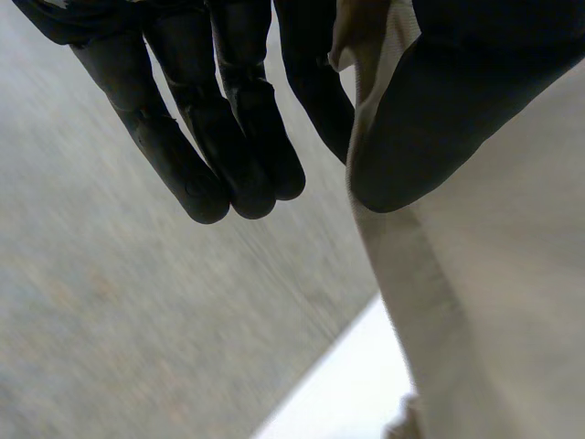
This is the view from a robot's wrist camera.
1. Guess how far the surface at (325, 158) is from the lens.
78 centimetres.
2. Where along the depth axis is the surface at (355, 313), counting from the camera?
81 centimetres.
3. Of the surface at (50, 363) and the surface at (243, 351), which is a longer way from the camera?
The surface at (243, 351).
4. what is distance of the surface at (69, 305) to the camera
59 centimetres.
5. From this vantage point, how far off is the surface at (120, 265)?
62 centimetres.
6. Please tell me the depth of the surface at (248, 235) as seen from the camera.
71 centimetres.
